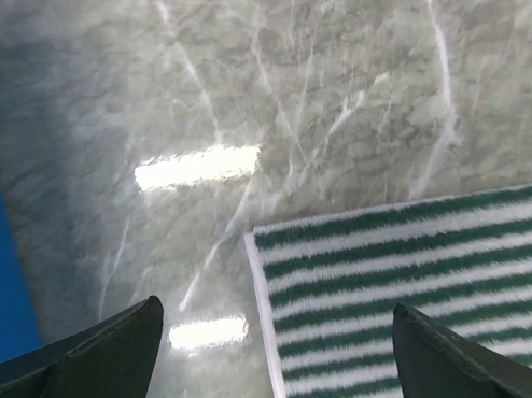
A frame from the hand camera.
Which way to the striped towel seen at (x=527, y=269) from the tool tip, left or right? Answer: Should be right.
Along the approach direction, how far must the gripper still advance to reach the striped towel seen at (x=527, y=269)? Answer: About 6.8 cm, forward only.
